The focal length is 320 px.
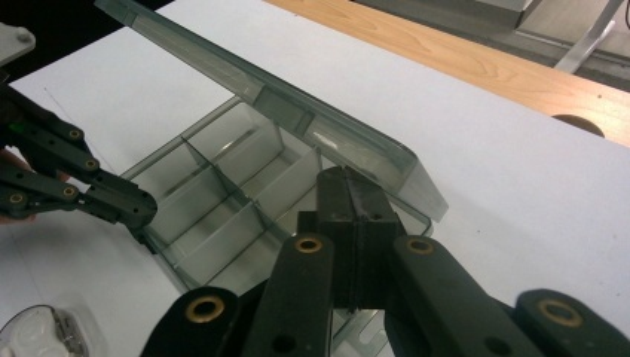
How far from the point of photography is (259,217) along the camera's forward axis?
0.232 metres

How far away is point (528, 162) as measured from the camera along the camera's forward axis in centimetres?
26.2

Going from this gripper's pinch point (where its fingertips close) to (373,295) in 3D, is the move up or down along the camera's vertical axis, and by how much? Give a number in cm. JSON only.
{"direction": "down", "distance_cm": 2.2}

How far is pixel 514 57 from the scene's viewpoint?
372 mm

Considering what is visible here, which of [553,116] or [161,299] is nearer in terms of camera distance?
[161,299]

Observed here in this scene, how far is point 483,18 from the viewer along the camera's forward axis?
1510 millimetres

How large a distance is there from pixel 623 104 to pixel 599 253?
0.191 metres

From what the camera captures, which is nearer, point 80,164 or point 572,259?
point 80,164

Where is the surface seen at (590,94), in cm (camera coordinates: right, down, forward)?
(28.0, -8.5, 32.5)

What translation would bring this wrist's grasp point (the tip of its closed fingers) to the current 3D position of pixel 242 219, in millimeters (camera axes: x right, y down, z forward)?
(-57, 21, 105)

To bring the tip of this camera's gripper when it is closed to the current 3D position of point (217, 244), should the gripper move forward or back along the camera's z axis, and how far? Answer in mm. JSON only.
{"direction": "forward", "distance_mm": 101}

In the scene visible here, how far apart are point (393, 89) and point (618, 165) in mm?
194

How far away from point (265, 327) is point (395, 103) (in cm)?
29.9

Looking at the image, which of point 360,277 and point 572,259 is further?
point 572,259

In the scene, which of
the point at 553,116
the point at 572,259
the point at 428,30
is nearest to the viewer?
the point at 572,259

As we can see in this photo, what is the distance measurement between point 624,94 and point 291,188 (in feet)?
1.142

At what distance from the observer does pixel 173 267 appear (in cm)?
19.6

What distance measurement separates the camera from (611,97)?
32.0cm

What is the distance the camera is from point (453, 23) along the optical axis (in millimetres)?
1510

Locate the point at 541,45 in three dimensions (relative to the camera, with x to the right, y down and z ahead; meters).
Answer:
(0.965, -0.563, 1.360)

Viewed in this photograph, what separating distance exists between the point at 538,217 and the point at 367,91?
0.619 ft

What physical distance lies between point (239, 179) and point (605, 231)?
272mm

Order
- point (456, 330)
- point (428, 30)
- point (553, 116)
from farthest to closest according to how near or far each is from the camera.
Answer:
point (428, 30) > point (553, 116) > point (456, 330)

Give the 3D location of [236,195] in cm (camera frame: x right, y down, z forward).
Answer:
(-6.0, 1.4, 25.2)

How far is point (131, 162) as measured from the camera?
12.20 inches

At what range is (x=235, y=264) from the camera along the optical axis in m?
0.236

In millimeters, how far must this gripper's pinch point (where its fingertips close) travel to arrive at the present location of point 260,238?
147
